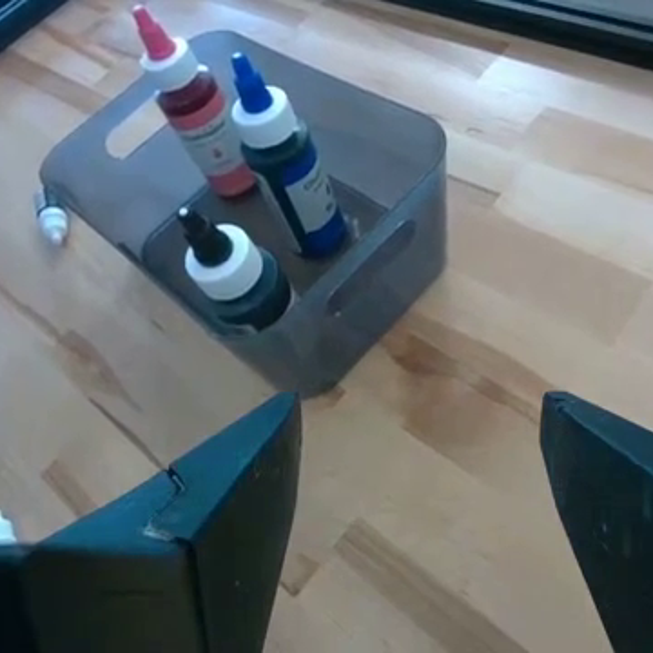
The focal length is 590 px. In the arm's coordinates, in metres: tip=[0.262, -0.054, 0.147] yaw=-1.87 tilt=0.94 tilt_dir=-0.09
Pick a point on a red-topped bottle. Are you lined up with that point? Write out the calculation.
Red-topped bottle: pixel (193, 102)
Where the gripper would land if it went straight down: (512, 566)
Offset right in the picture ≈ -0.138 m
Offset up in the picture ≈ 0.231 m
Picture right, in the arm's axes = (cos(yaw), sin(yaw)) = (cos(-1.87), sin(-1.87)) = (-0.295, -0.956)
Picture up, in the arm's axes = (-sin(yaw), cos(yaw)) = (0.956, -0.295)
Move = offset right × picture right + offset up × picture up = -0.138 × (-0.295, -0.956) + 0.231 × (0.956, -0.295) = (0.262, 0.064) m
Goal = tip + move = (0.262, -0.054) + (0.262, 0.064) = (0.524, 0.010) m
Distance to move = √(0.262² + 0.064²) = 0.270 m
Lined up (within 0.02 m)? 0.270 ≥ 0.02, so no
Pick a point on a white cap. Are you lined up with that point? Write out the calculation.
White cap: pixel (225, 282)
Where the gripper would land if it went straight down: (512, 566)
Offset right in the picture ≈ -0.089 m
Offset up in the picture ≈ 0.091 m
Picture right, in the arm's axes = (cos(yaw), sin(yaw)) = (cos(-1.87), sin(-1.87)) = (-0.295, -0.956)
Picture up, in the arm's axes = (-sin(yaw), cos(yaw)) = (0.956, -0.295)
Move = offset right × picture right + offset up × picture up = -0.089 × (-0.295, -0.956) + 0.091 × (0.956, -0.295) = (0.113, 0.058) m
Goal = tip + move = (0.262, -0.054) + (0.113, 0.058) = (0.375, 0.004) m
Distance to move = √(0.113² + 0.058²) = 0.127 m
Lined up (within 0.02 m)? 0.127 ≥ 0.02, so no
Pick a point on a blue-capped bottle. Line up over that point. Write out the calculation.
Blue-capped bottle: pixel (278, 146)
Where the gripper would land if it went straight down: (512, 566)
Offset right in the picture ≈ -0.079 m
Offset up in the picture ≈ 0.172 m
Picture right, in the arm's axes = (cos(yaw), sin(yaw)) = (cos(-1.87), sin(-1.87)) = (-0.295, -0.956)
Picture up, in the arm's axes = (-sin(yaw), cos(yaw)) = (0.956, -0.295)
Move = offset right × picture right + offset up × picture up = -0.079 × (-0.295, -0.956) + 0.172 × (0.956, -0.295) = (0.188, 0.025) m
Goal = tip + move = (0.262, -0.054) + (0.188, 0.025) = (0.450, -0.029) m
Distance to move = √(0.188² + 0.025²) = 0.190 m
Lined up to begin with (within 0.02 m)? 0.190 ≥ 0.02, so no
